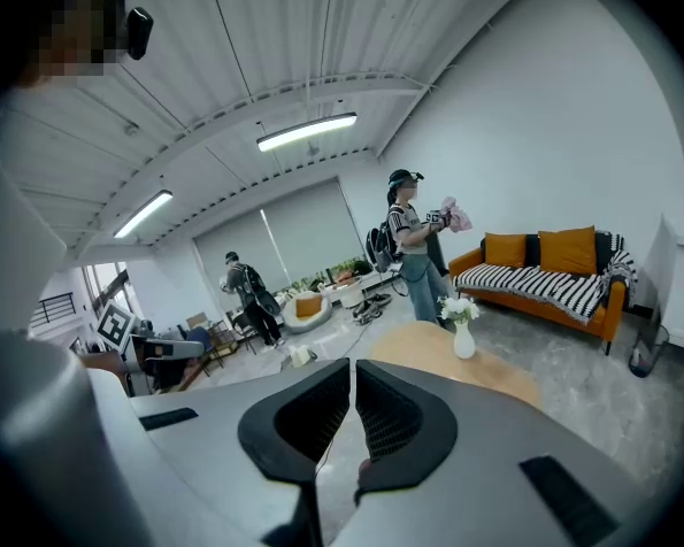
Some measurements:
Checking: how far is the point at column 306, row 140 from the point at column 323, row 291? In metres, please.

about 2.72m

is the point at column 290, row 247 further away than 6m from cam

no

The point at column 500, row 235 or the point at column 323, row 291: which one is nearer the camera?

the point at column 500, row 235

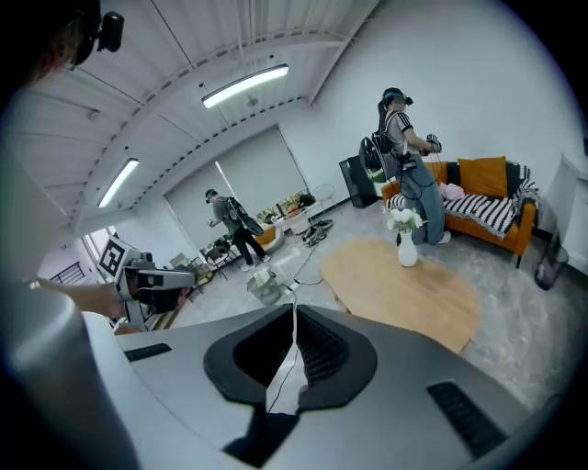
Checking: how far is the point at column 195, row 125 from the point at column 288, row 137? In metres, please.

about 2.02m

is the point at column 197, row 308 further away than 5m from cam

no

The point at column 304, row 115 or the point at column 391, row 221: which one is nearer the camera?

the point at column 391, row 221

